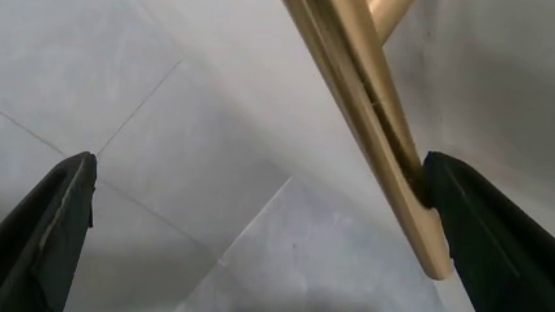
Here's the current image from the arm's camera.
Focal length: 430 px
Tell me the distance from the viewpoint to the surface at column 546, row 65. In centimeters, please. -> 16.0
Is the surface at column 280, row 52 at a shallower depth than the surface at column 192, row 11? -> Yes
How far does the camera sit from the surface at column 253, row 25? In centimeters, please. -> 34.2
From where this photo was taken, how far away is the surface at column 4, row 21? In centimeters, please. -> 44.0
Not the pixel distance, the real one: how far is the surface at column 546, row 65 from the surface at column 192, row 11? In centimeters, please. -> 32.9
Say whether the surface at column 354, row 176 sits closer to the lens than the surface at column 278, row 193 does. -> Yes
